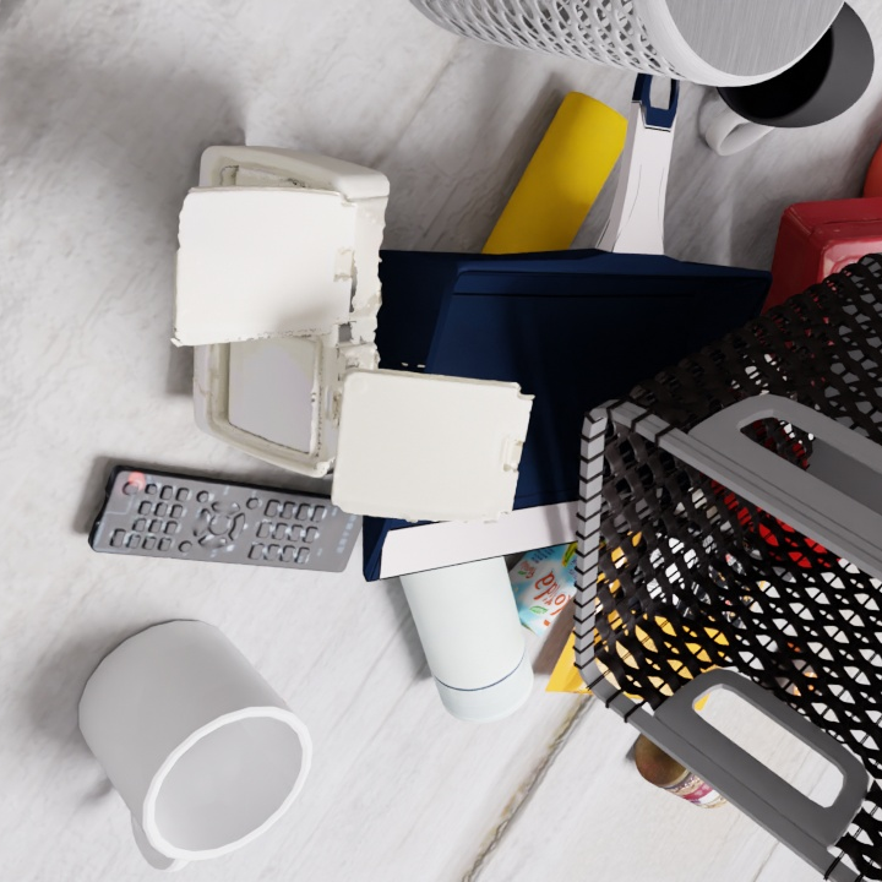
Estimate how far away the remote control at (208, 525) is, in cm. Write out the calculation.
Opposite edges: (100, 507), (360, 532)
True size across the view ≈ 14.1 cm
Apparent size = √((360 - 100)² + (532 - 507)²) = 261 px
Focal length ≈ 1120 px
Depth = focal length · true size / apparent size = 1120 · 14.1 / 261 = 60.5 cm
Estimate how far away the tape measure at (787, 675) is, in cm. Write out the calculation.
Opposite edges: (805, 648), (786, 701)
True size across the view ≈ 5.5 cm
Apparent size = √((805 - 786)² + (701 - 648)²) = 56 px
Depth = focal length · true size / apparent size = 1120 · 5.5 / 56 = 110.0 cm
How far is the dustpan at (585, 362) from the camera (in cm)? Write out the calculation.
Opposite edges: (380, 293), (767, 293)
True size across the view ≈ 20.9 cm
Apparent size = 767 - 380 = 387 px
Depth = focal length · true size / apparent size = 1120 · 20.9 / 387 = 60.5 cm
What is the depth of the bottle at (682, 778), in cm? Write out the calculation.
Opposite edges: (634, 742), (720, 806)
True size across the view ≈ 9.5 cm
Apparent size = √((720 - 634)² + (806 - 742)²) = 107 px
Depth = focal length · true size / apparent size = 1120 · 9.5 / 107 = 99.4 cm
